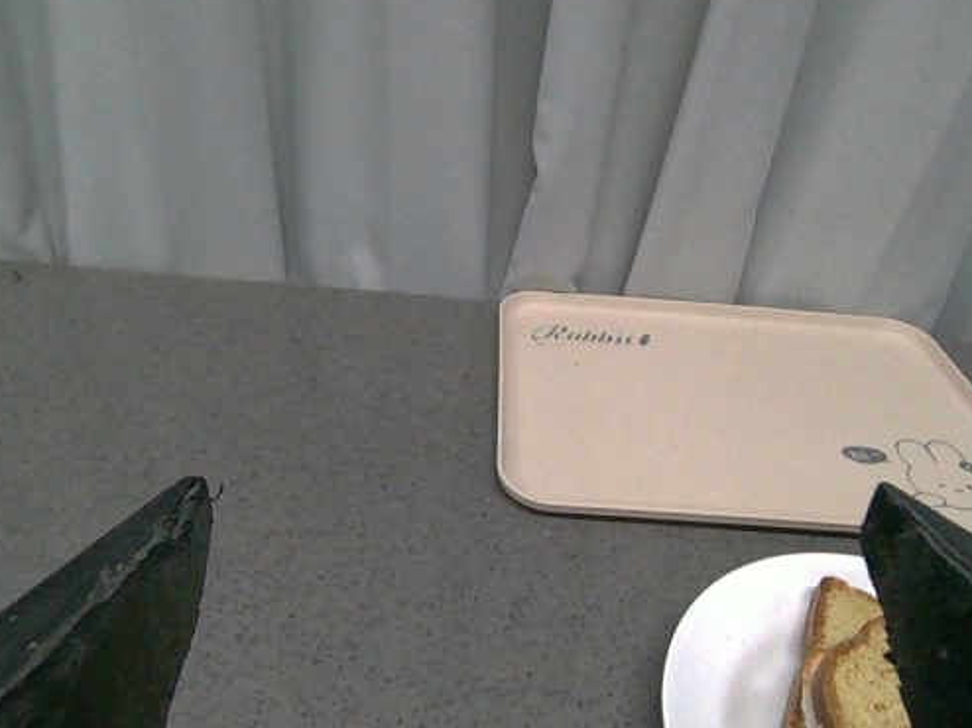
Whether the plate near column 725, row 695 is to the gripper's right. Yes
Report the plate near column 725, row 695's offset above or below the gripper's aim line in the tool frame. Report lengths in centimetres. Answer in a sentence. The TCP, moving up or down in the tool frame to center on the plate near column 725, row 695, needs to go 25.4 cm down.
Moving forward 23 cm along where it's aimed, does the hand stay short of the plate near column 725, row 695? No
